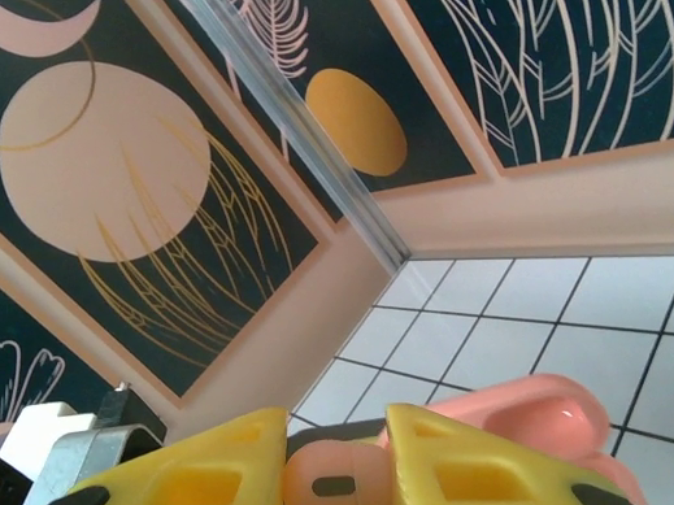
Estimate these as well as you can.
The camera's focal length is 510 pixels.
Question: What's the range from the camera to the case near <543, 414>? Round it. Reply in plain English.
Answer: The depth of the case near <543, 414> is 13 cm.

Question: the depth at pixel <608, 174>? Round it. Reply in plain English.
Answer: Relative to the camera, pixel <608, 174> sits at a depth of 54 cm.

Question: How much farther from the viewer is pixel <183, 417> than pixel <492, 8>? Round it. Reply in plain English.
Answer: The range offset of pixel <183, 417> beyond pixel <492, 8> is 20 cm.

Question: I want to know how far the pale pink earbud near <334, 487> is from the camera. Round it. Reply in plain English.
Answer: The image puts the pale pink earbud near <334, 487> at a depth of 8 cm.

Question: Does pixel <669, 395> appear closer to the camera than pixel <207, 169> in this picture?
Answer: Yes.

